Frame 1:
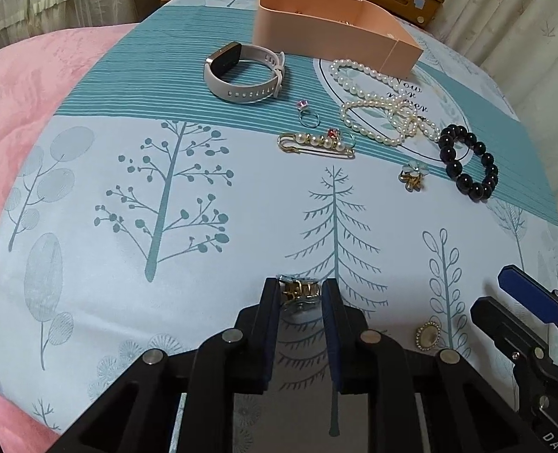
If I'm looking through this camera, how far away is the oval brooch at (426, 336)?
13.2 centimetres.
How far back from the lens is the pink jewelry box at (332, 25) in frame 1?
18.4 centimetres.
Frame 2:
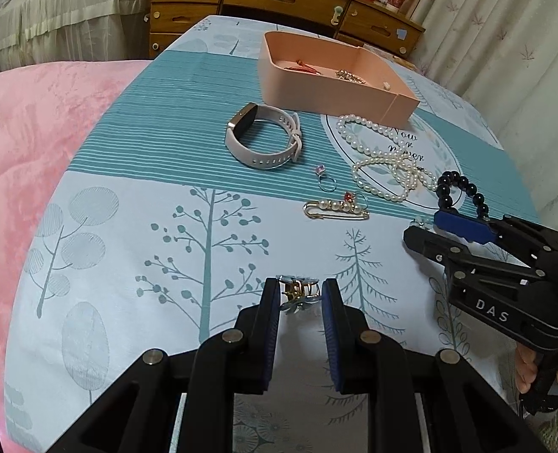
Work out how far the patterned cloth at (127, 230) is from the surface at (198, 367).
12.1 centimetres.
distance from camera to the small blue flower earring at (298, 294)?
13.4 centimetres.
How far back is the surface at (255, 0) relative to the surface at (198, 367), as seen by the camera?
67.1 centimetres.
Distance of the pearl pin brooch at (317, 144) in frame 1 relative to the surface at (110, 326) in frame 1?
16.7 centimetres.
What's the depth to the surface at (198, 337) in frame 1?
11.4 centimetres.
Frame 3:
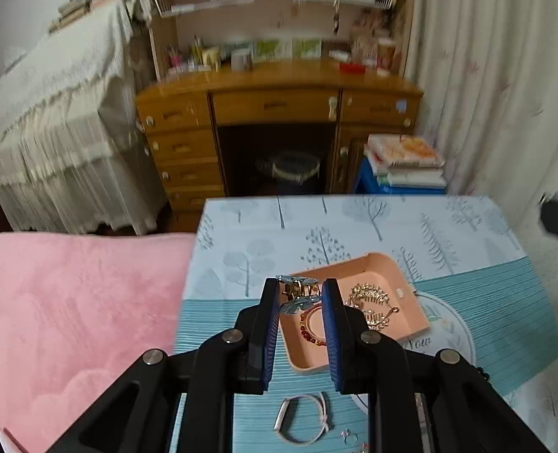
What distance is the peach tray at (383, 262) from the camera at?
35.3 centimetres.
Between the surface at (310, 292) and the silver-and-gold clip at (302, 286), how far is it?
0.5 centimetres.
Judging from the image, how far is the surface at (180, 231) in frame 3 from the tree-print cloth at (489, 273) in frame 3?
132.7 centimetres.
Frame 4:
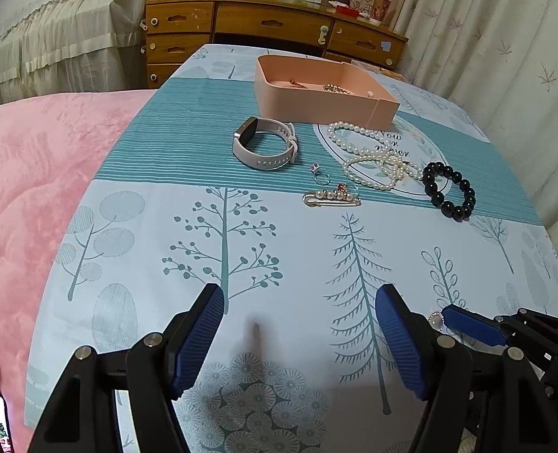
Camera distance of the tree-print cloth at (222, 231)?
19.2 centimetres.
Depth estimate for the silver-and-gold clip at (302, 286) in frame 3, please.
13.1 centimetres.
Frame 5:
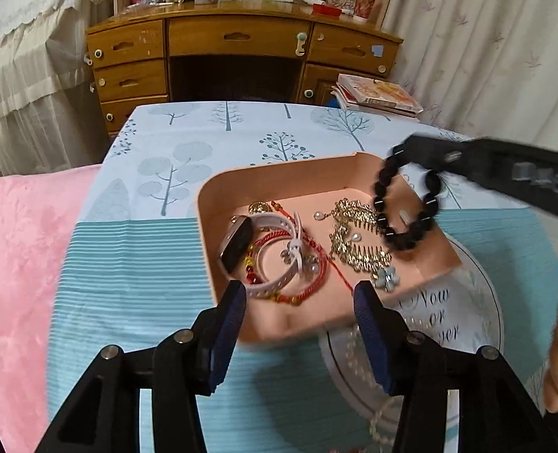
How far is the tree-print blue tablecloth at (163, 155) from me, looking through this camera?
26.2 centimetres.
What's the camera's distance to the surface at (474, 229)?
25.2 centimetres.
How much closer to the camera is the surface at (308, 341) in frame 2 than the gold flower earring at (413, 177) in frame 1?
3.4 centimetres.
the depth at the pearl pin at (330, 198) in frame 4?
22.5 centimetres.
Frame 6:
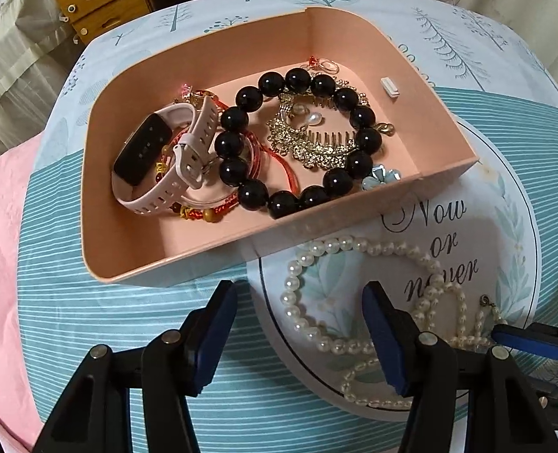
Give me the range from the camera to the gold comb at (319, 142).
14.0 centimetres.
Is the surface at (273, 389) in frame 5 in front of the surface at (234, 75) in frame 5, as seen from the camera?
Yes.
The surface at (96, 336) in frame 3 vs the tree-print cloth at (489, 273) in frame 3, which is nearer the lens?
The tree-print cloth at (489, 273) in frame 3.
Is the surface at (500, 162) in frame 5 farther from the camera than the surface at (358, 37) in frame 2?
No.
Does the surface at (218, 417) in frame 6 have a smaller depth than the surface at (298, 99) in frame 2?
Yes.
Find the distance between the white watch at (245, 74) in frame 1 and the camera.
19.2 centimetres.
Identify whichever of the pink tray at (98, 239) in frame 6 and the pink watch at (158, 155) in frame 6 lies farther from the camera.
The pink watch.
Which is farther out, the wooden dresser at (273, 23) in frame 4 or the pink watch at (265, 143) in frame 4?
The wooden dresser.
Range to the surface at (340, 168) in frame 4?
25.7 centimetres.
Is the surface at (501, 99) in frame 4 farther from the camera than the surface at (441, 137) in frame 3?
No.
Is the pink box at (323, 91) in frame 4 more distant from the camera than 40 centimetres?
No.
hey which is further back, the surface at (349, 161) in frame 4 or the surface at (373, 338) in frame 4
The surface at (349, 161) in frame 4.
